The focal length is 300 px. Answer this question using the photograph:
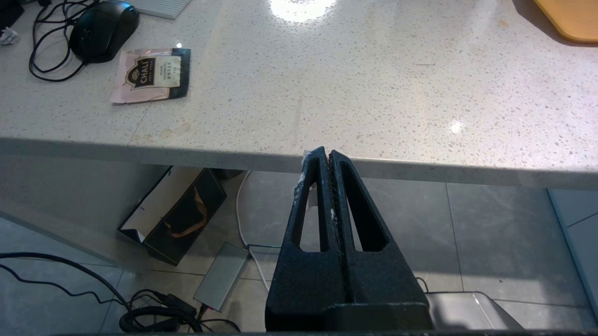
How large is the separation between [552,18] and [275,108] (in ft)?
1.35

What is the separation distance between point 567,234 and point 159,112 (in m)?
1.42

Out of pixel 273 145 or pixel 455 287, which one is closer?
pixel 273 145

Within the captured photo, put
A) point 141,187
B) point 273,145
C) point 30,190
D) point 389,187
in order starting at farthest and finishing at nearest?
point 389,187
point 141,187
point 30,190
point 273,145

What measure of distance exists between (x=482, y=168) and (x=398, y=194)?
957 mm

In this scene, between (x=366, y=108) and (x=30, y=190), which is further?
(x=30, y=190)

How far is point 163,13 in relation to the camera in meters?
0.46

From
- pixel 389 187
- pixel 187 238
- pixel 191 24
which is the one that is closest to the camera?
pixel 191 24

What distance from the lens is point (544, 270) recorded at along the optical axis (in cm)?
108.5

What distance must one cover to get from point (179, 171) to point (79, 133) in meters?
0.68

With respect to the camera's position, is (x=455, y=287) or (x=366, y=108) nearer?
(x=366, y=108)

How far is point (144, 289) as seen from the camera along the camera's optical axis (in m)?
1.12

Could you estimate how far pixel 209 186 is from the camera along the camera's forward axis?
1.13 m

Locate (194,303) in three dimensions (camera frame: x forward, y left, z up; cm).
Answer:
(109.1, 37.1, -47.0)

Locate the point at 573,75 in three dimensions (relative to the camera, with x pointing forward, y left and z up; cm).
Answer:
(39.0, -35.6, 12.6)

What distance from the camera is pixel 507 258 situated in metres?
1.11

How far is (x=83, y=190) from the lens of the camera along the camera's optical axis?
0.79 metres

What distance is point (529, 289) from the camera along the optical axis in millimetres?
1056

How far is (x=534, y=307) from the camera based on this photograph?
3.359 feet

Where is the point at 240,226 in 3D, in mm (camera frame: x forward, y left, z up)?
(1241, 232, -219)

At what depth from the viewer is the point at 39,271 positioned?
1.17m

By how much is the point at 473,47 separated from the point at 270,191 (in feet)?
3.30

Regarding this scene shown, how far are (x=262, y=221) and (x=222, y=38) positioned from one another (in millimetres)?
899
